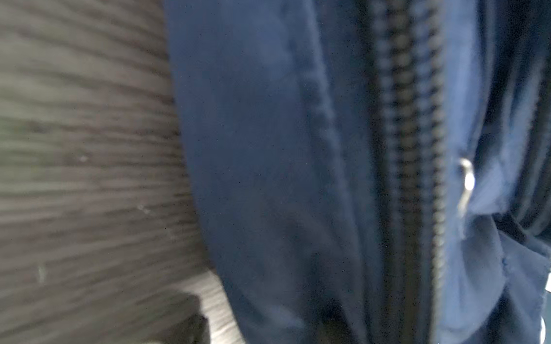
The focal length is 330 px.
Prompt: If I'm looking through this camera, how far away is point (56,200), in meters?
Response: Approximately 0.053 m

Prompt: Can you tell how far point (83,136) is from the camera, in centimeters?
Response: Approximately 5.4 cm

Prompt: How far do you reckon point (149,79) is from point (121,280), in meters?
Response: Approximately 0.040 m

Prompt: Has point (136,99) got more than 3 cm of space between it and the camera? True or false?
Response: True

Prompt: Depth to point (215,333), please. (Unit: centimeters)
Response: Approximately 10.6 cm

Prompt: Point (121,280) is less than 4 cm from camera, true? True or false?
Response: False

